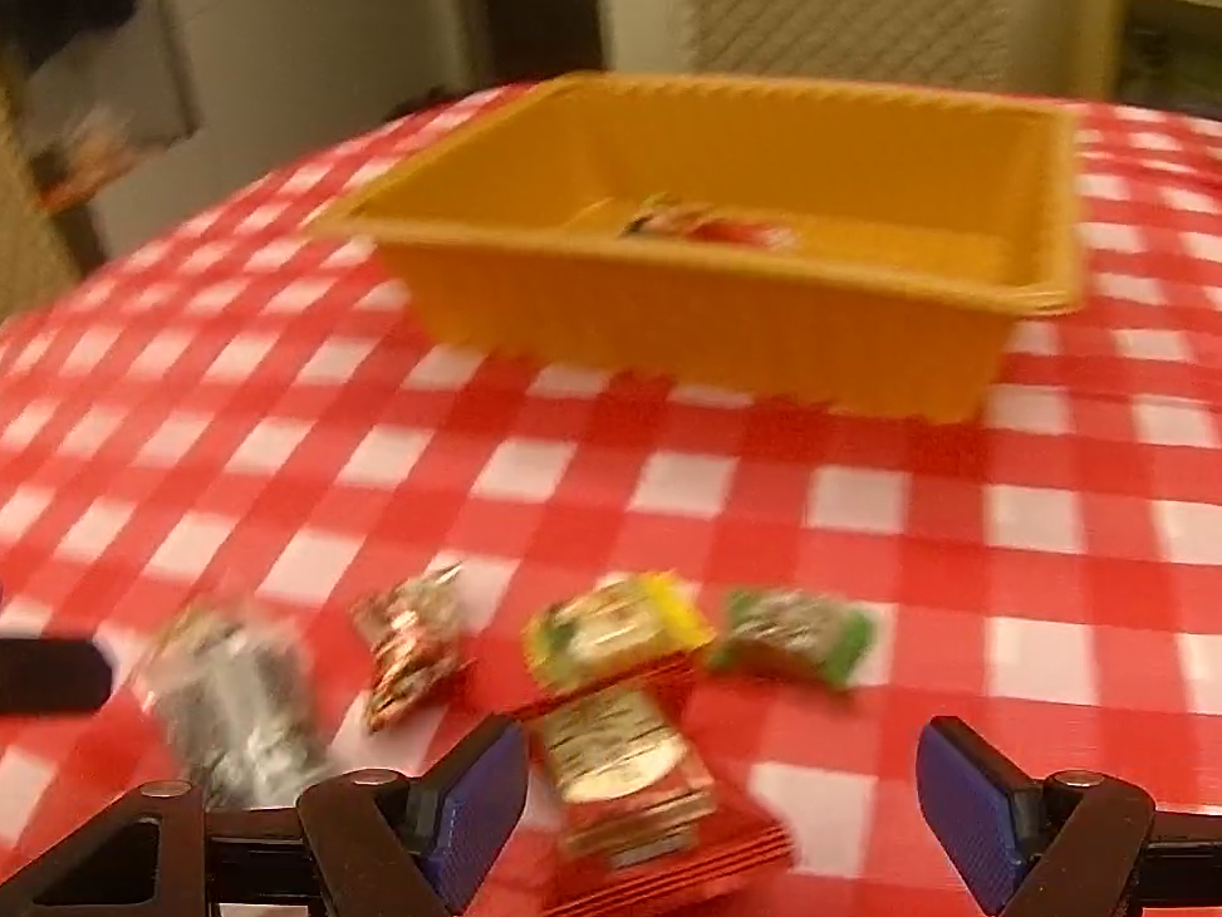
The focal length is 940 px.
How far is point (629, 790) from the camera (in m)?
0.179
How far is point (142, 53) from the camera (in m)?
1.806
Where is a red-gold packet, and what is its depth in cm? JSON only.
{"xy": [622, 769], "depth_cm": 18.3}
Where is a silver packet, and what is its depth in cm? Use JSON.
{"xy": [235, 709], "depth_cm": 21.1}
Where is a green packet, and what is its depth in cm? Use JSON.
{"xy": [803, 629], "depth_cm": 23.2}
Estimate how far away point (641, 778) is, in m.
0.181
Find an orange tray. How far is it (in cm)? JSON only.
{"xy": [725, 317], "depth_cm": 30.1}
